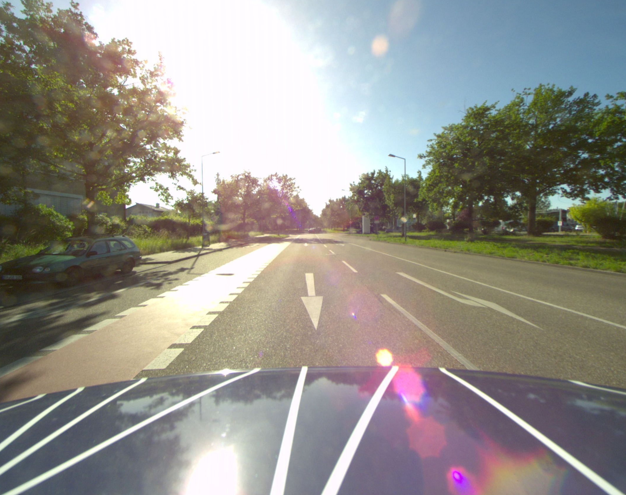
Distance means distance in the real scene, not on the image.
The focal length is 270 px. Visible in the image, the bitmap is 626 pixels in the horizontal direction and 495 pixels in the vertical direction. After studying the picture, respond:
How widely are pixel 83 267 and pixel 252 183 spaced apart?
4124 cm

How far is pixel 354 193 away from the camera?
4846cm

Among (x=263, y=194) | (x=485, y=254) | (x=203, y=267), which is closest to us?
(x=203, y=267)

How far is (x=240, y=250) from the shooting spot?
20.5 metres

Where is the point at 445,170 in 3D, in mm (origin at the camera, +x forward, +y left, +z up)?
(18548, -9135, 5342)

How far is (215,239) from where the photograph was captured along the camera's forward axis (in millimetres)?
27958

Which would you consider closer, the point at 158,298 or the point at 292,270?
the point at 158,298

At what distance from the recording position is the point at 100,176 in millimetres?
13635

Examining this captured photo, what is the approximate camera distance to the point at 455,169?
1758 centimetres

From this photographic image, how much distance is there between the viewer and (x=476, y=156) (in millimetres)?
17219

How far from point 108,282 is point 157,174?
1202 centimetres

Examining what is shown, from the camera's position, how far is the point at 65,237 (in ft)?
48.5

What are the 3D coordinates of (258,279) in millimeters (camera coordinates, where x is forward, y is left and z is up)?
(8927, 1841, -1038)

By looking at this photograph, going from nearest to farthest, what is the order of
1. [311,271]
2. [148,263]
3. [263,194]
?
[311,271] → [148,263] → [263,194]

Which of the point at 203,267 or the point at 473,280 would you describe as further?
the point at 203,267

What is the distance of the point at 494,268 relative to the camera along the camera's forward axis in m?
11.2

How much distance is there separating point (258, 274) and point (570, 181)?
86.0ft

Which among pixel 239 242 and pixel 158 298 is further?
pixel 239 242

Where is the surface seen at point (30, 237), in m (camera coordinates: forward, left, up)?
(13.75, 15.07, 0.51)

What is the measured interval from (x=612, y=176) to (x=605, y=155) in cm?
305

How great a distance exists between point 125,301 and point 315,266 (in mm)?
6774

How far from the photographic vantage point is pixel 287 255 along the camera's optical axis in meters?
16.3

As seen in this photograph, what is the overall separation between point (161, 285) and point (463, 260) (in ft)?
44.6
